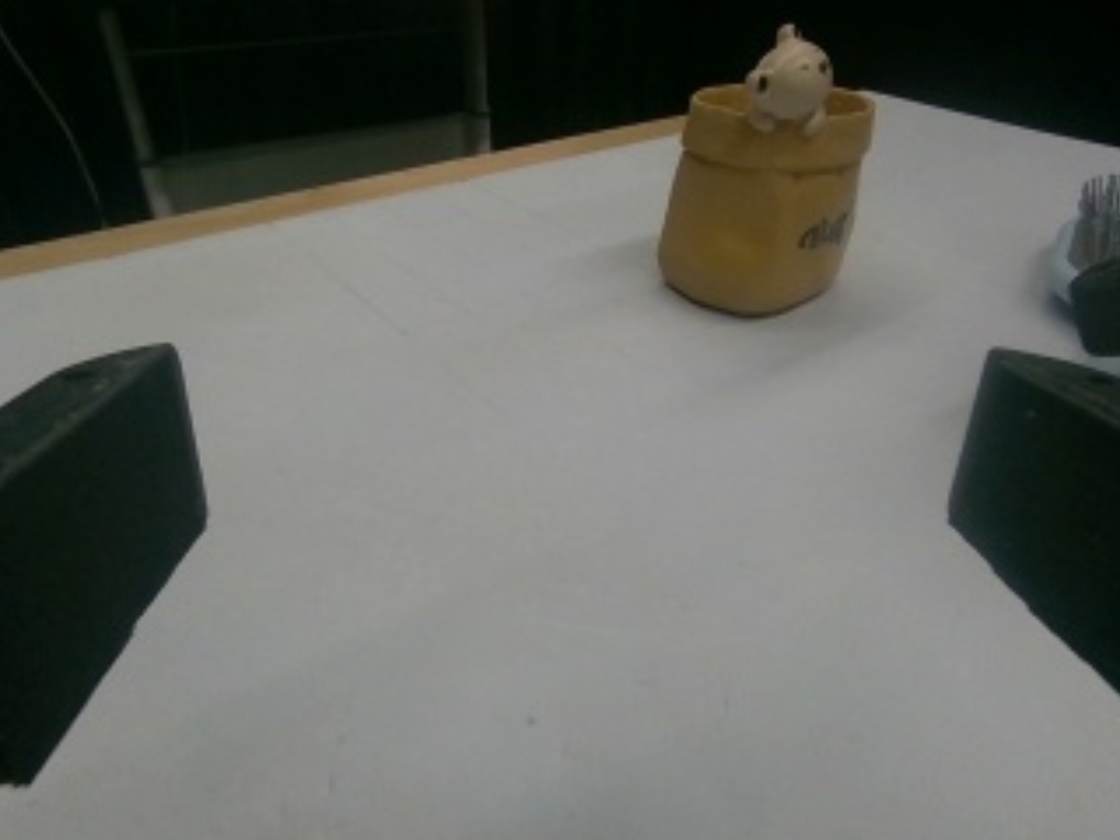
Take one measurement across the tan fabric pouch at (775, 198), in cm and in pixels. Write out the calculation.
Physical size ≈ 7.2 cm
Opposite edges: (676, 178), (850, 214)
Size in pixels = √((850 − 676)² + (214 − 178)²) = 178 px
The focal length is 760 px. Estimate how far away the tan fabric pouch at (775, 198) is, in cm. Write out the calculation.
Depth = focal length × physical size ÷ size in pixels = 760 × 7.2 ÷ 178 = 30.7 cm
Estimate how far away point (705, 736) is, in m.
0.160
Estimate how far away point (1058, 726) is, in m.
0.162
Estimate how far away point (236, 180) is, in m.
1.618
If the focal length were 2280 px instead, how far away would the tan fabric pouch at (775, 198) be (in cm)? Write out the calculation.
Depth = focal length × physical size ÷ size in pixels = 2280 × 7.2 ÷ 178 = 92.2 cm
